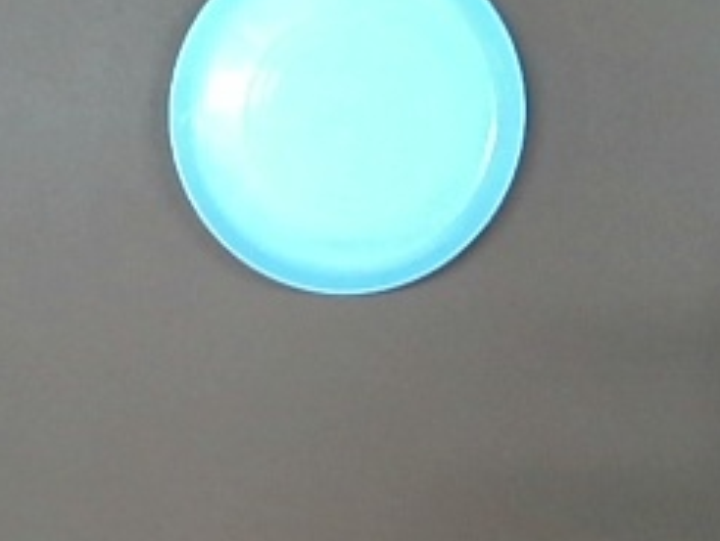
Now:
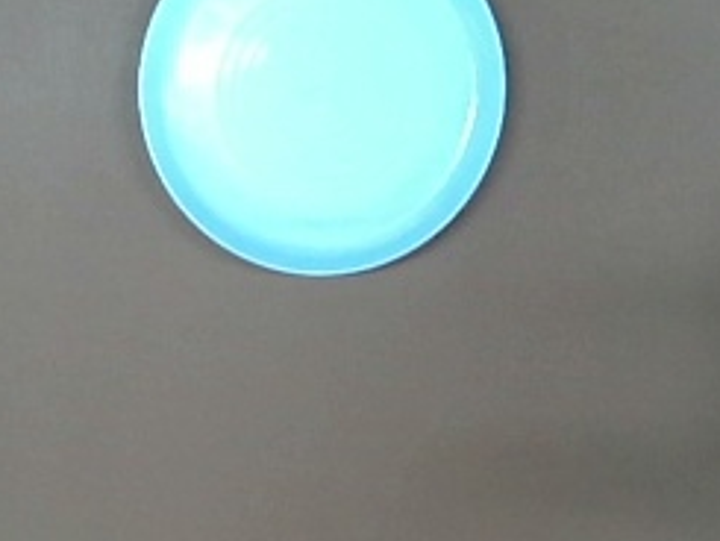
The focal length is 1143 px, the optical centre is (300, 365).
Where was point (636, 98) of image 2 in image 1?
[651, 129]
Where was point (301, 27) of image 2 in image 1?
[328, 54]
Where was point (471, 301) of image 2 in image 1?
[488, 322]
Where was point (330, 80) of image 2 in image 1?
[355, 106]
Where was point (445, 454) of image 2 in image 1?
[459, 471]
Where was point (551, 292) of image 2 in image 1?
[565, 315]
